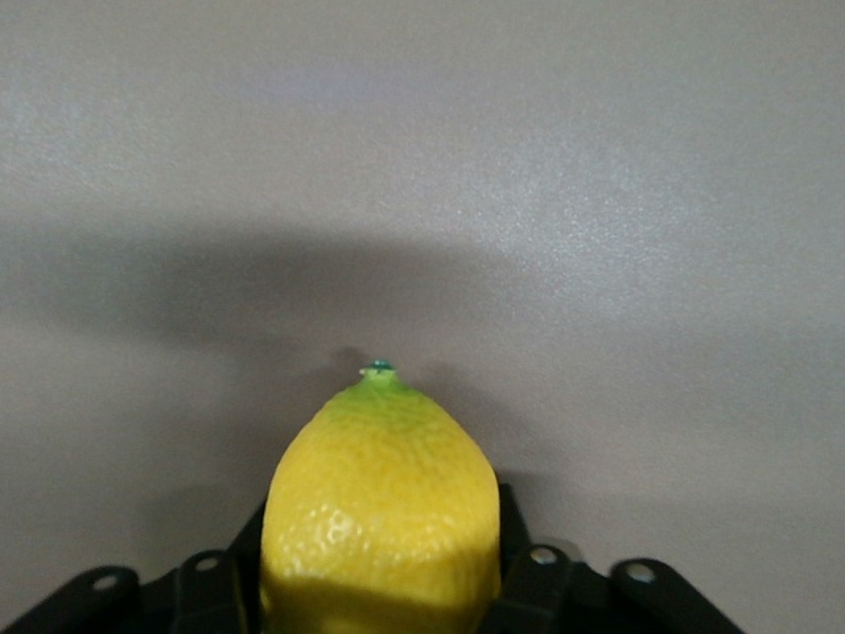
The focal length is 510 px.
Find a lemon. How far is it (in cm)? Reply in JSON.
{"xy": [379, 534], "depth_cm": 10.2}
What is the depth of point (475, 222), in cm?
14.2
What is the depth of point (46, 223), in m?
0.143
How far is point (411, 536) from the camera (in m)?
0.102
